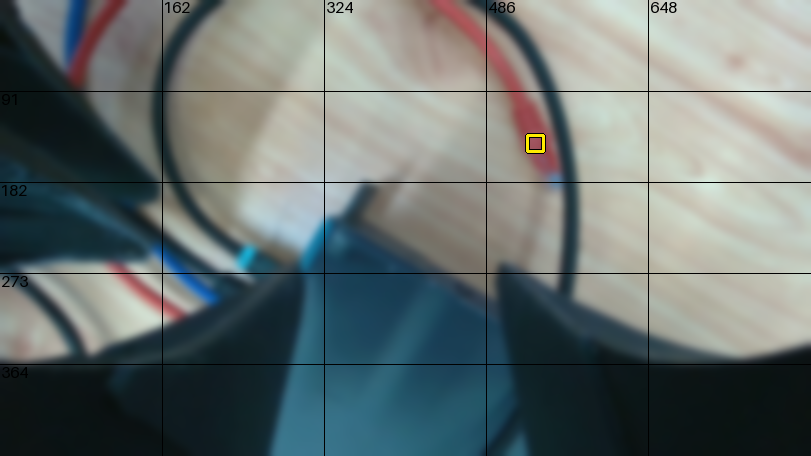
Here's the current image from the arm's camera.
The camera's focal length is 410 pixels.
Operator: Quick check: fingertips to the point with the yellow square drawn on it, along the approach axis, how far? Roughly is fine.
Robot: 68 millimetres or so.
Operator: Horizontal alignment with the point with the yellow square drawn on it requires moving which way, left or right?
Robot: I'm going with right.
